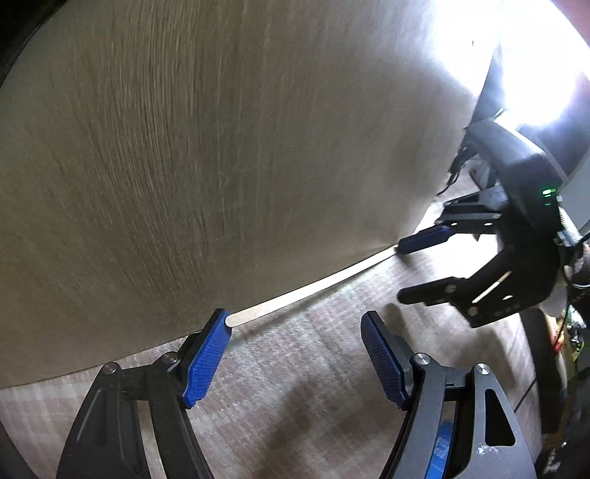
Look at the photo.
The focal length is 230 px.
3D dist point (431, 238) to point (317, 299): 13cm.
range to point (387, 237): 21cm.
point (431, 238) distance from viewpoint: 20cm.
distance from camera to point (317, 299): 18cm.
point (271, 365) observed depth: 14cm.
